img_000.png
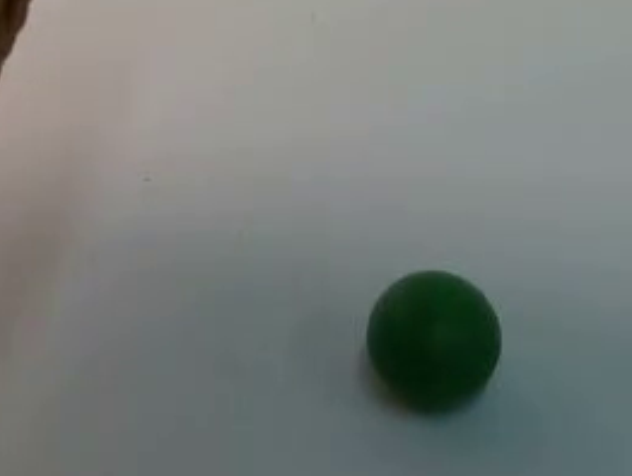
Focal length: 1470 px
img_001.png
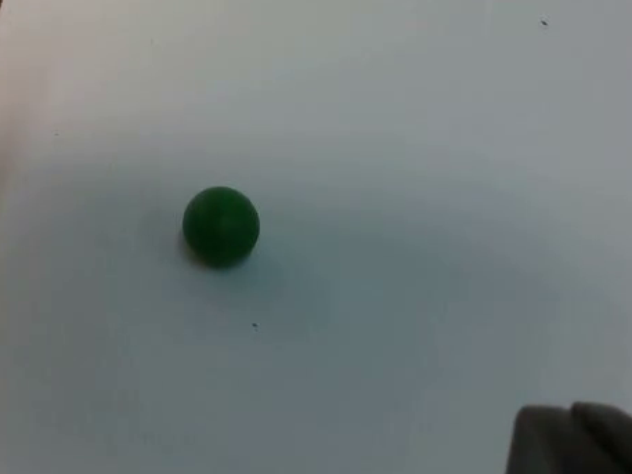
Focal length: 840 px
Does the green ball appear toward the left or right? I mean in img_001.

left

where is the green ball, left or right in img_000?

right

